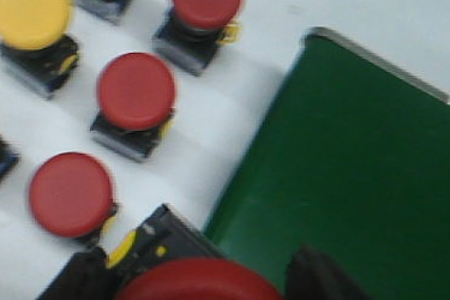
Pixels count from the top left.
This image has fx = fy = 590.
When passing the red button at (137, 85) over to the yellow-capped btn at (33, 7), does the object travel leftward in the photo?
Yes

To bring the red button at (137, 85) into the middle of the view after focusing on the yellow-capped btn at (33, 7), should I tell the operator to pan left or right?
Right

